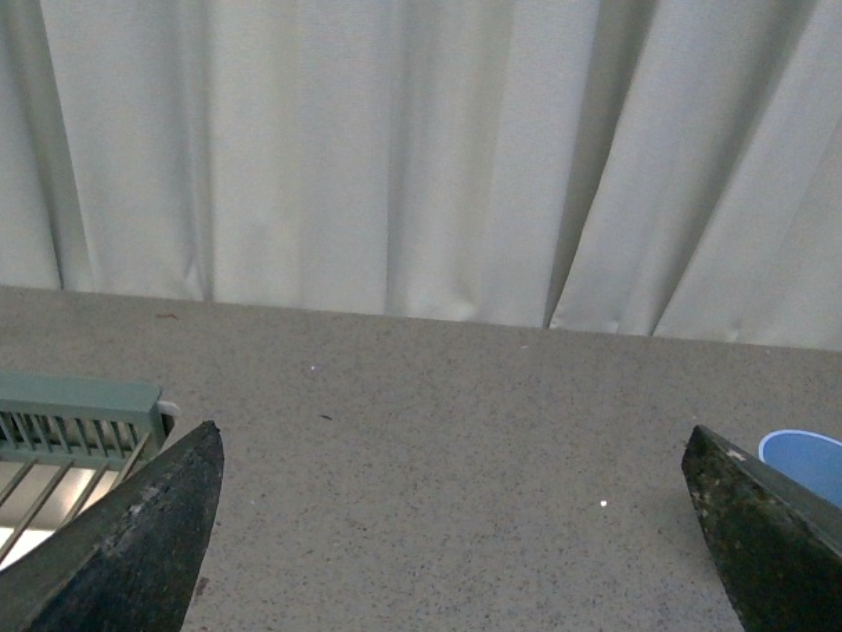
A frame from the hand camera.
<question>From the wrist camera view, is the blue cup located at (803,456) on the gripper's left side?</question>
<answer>No.</answer>
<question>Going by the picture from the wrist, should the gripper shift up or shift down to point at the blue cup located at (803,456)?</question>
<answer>Down.</answer>
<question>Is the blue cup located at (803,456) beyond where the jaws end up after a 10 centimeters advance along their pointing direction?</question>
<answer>Yes.</answer>
